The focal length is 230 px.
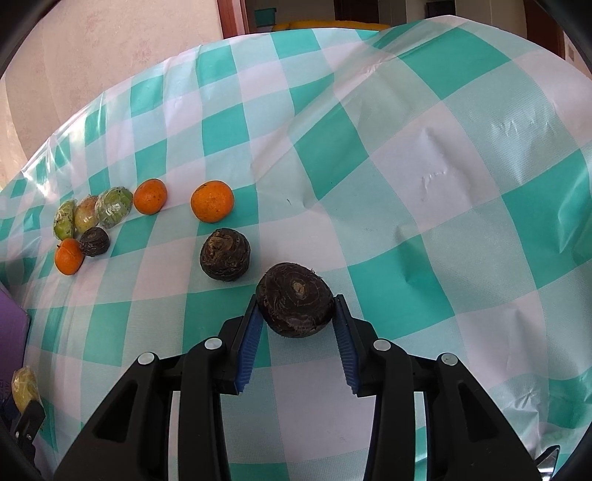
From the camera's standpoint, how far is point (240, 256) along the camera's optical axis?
0.15 metres

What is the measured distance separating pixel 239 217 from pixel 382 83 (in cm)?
15.7

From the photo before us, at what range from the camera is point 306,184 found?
7.08 inches

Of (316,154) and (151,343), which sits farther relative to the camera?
(316,154)

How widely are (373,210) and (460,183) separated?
61mm

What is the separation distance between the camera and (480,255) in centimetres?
9.3

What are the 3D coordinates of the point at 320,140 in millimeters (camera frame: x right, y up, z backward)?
(18, 81, -161)

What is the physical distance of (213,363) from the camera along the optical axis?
6.9 centimetres

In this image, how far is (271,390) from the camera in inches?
4.12

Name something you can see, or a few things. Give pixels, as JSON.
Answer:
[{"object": "dark water chestnut", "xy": [296, 299]}]

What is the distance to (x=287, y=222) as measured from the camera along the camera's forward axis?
183 mm

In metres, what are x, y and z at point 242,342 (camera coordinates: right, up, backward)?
(-0.021, -0.038, -0.082)

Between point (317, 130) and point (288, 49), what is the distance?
6.98 inches

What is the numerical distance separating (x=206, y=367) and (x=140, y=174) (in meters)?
0.29

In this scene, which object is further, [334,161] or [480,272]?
[334,161]

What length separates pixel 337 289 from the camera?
14.2 centimetres

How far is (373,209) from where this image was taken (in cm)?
14.3

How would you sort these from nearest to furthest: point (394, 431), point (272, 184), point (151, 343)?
point (394, 431) → point (151, 343) → point (272, 184)
